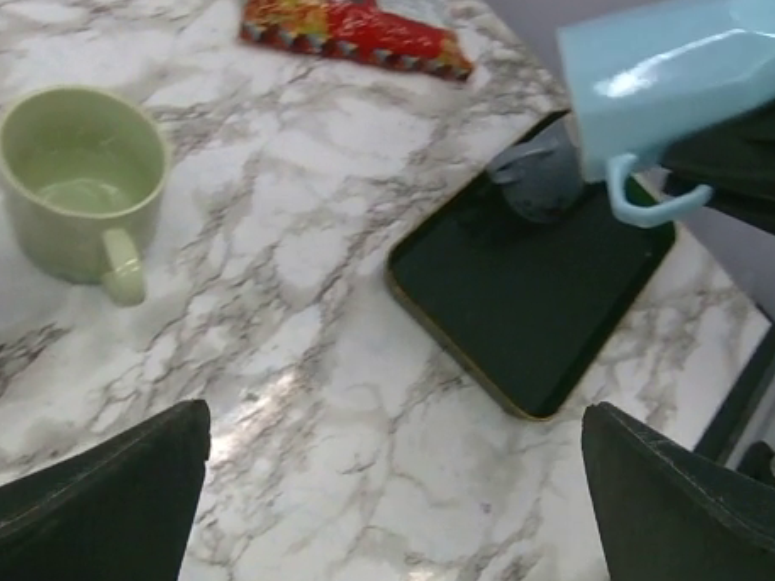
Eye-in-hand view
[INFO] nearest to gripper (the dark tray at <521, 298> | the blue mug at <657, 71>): the blue mug
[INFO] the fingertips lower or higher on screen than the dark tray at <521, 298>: lower
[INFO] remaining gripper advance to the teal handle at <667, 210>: 6.6 inches
